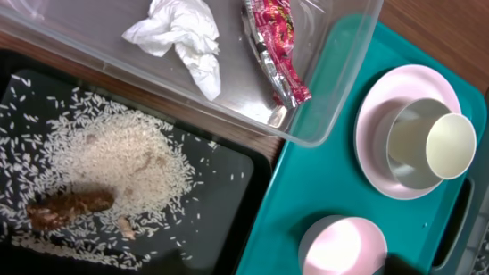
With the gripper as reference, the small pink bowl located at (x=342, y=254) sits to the right.
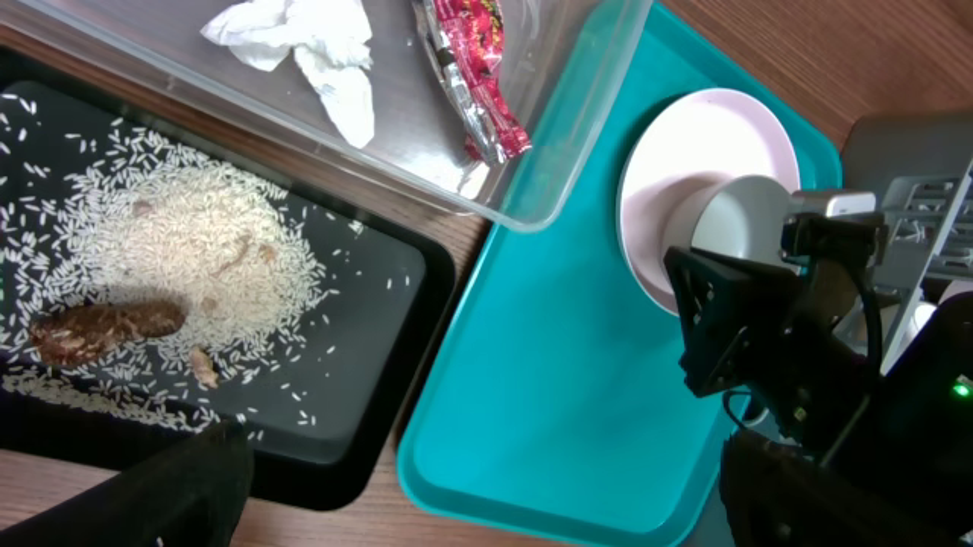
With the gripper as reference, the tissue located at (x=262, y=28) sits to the left.
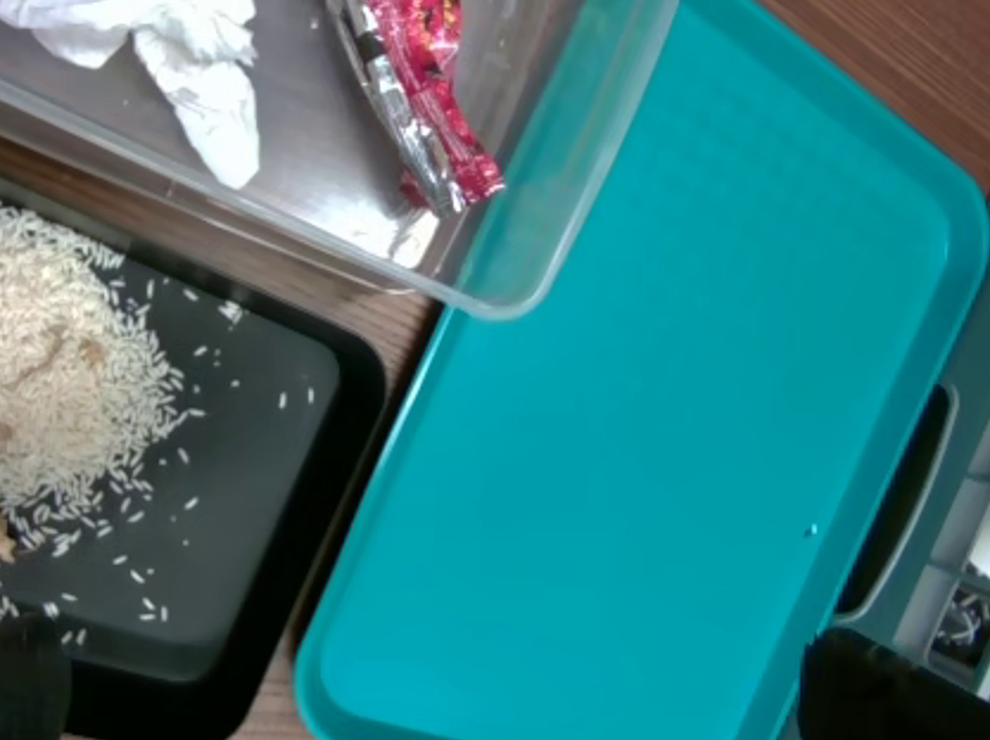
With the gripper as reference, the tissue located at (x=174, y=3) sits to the left.
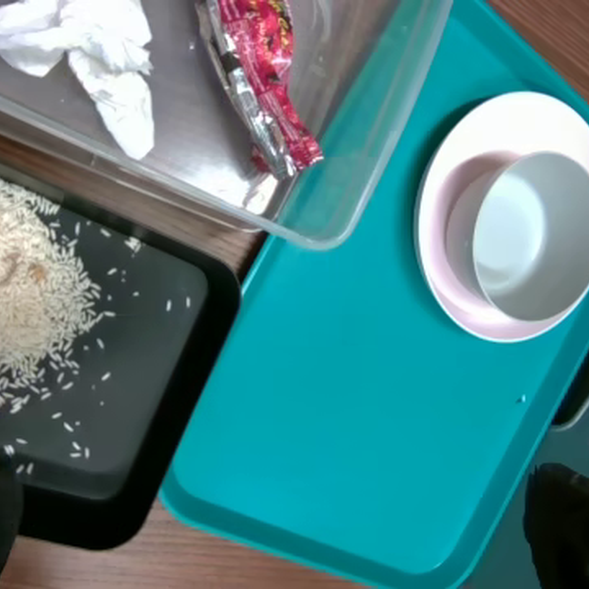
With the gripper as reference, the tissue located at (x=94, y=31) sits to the left.
